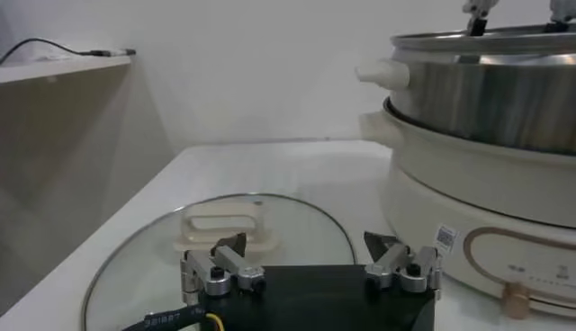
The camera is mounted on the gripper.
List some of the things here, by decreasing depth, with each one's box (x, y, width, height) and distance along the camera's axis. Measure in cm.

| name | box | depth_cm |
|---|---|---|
| white wall shelf | [0, 56, 130, 28] | 45.6 |
| glass pot lid | [81, 193, 275, 138] | 32.4 |
| white electric cooker | [356, 26, 220, 292] | 21.7 |
| stainless steel steamer pot | [357, 26, 219, 129] | 19.6 |

